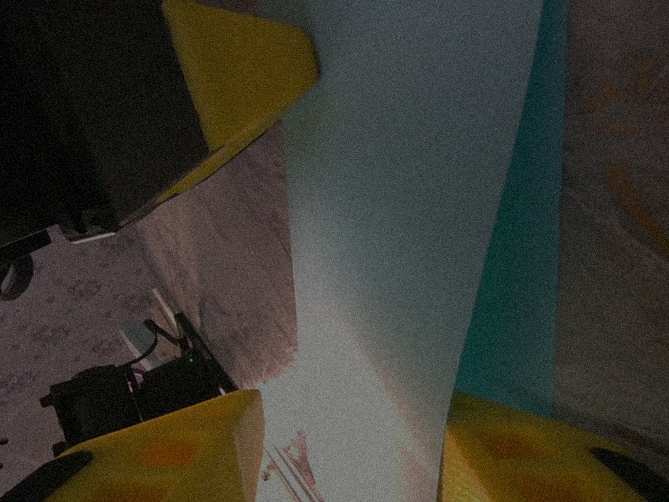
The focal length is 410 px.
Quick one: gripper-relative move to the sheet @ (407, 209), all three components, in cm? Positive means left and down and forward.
-1.8, -3.6, +3.1
